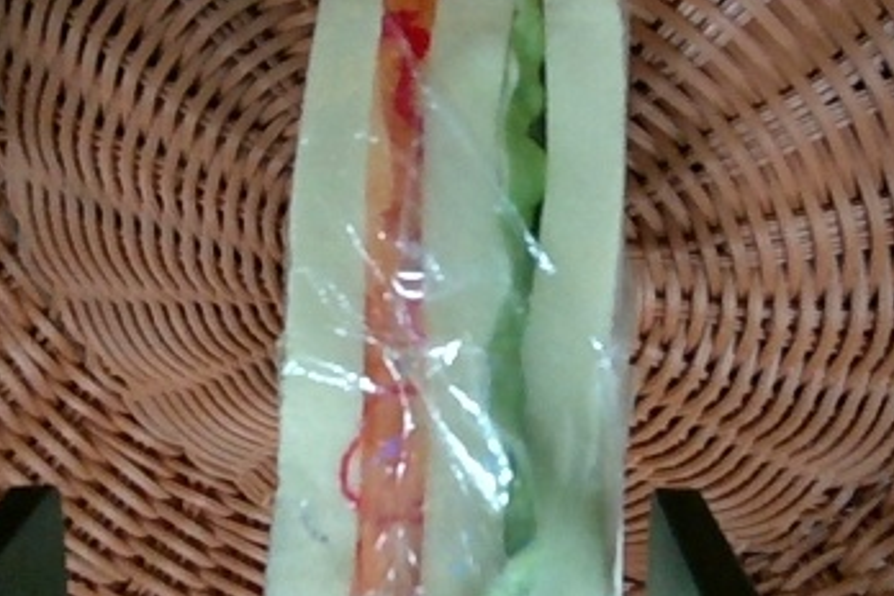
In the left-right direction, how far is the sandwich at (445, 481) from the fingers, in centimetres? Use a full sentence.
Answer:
Measured left/right from the fingertips, the sandwich at (445, 481) sits 1.3 centimetres to the right.
